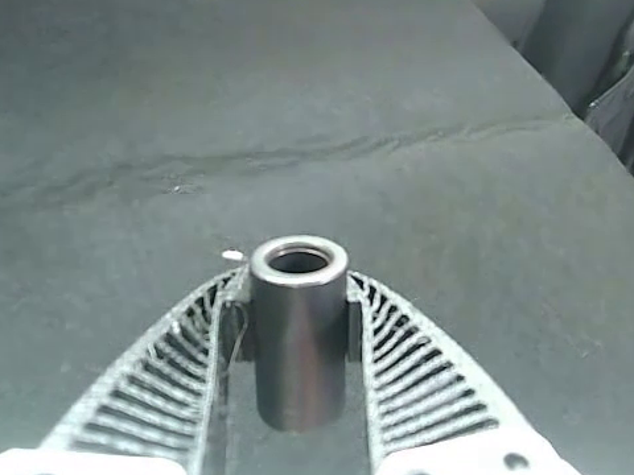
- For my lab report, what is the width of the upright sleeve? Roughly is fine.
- 2 centimeters
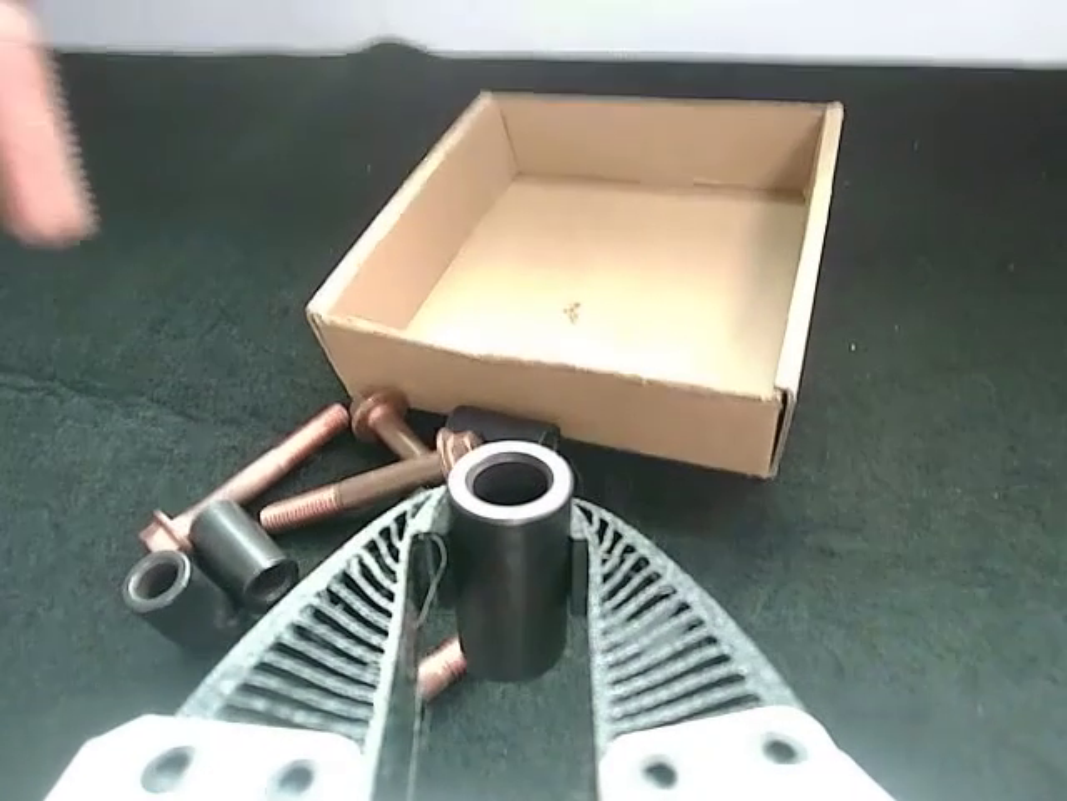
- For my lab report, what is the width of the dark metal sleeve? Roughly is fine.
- 2 centimeters
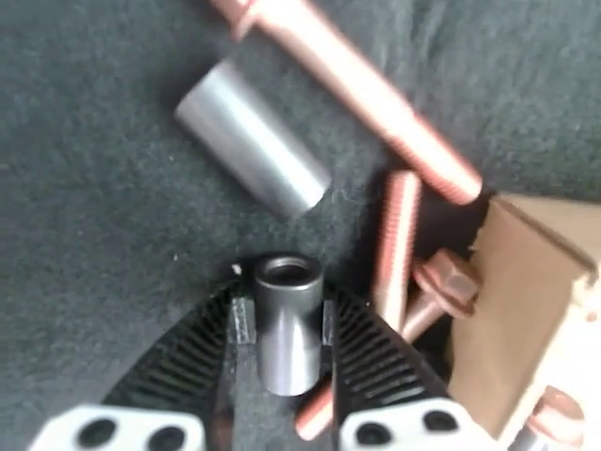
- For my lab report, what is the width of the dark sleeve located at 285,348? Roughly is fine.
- 2 centimeters
